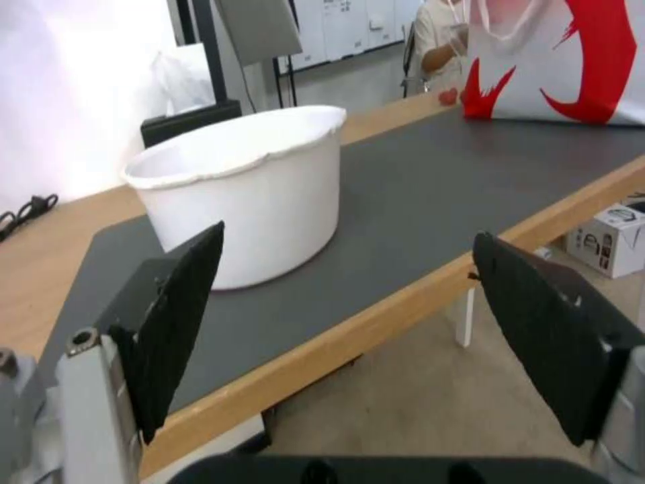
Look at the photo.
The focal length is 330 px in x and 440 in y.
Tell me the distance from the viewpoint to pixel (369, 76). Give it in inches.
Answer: ~135.1in.
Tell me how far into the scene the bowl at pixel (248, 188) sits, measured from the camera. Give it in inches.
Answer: ~10.2in.
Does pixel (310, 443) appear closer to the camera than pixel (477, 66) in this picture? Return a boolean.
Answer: False
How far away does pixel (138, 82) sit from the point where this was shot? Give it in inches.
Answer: ~28.0in.
